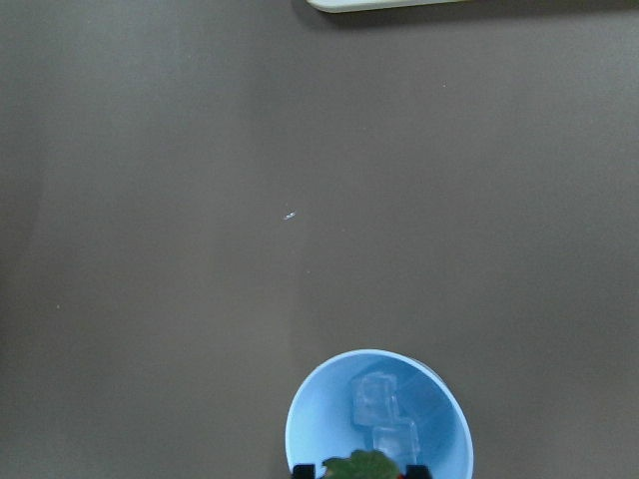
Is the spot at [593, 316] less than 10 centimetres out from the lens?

no

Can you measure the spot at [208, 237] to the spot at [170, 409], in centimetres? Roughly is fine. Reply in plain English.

About 12 centimetres apart.

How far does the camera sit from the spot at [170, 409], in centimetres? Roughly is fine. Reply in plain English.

The depth is 31 centimetres.

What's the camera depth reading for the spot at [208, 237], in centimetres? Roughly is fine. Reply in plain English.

Maybe 32 centimetres.

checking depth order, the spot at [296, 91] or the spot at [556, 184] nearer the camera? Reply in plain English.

The spot at [556, 184] is nearer the lens.

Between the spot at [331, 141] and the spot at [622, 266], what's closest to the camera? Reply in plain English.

The spot at [622, 266] is closest.

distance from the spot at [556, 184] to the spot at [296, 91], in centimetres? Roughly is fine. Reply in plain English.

Estimated: 18 centimetres.

